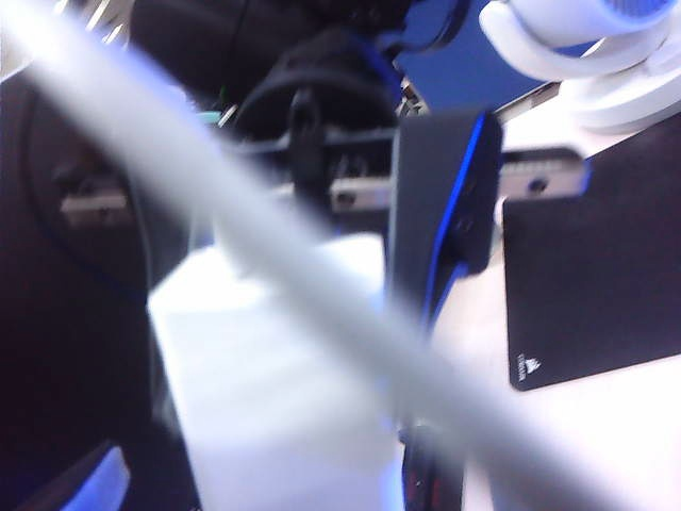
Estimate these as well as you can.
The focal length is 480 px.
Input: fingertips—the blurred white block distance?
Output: 2 cm
